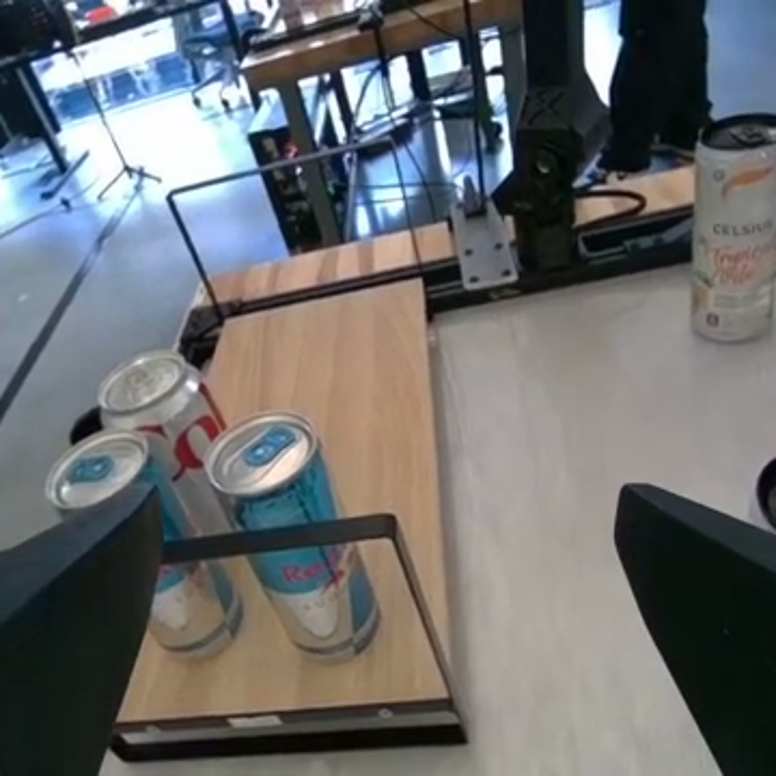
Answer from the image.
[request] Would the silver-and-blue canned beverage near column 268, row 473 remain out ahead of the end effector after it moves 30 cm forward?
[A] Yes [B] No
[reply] B
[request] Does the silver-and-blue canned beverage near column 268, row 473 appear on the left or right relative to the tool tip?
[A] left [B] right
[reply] A
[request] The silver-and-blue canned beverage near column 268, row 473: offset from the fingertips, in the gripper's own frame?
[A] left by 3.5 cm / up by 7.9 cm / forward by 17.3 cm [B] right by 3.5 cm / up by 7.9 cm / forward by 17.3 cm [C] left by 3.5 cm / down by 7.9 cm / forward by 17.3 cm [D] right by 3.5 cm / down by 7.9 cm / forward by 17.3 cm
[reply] C
